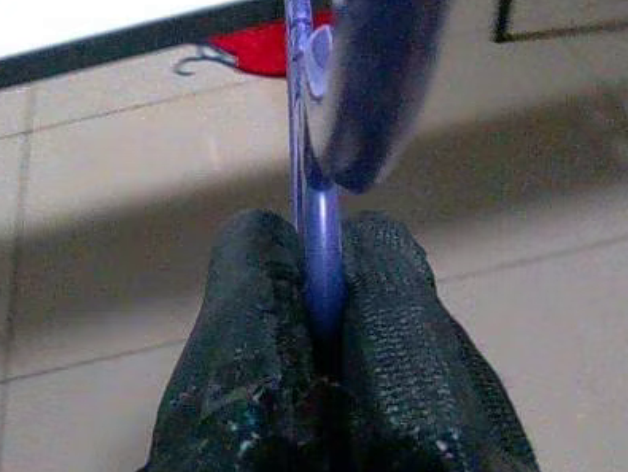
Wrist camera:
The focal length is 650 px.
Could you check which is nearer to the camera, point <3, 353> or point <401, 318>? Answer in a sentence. Point <401, 318> is closer.
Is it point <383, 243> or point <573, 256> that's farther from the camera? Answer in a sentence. The more distant is point <573, 256>.
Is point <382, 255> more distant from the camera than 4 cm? Yes.
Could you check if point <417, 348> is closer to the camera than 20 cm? Yes.
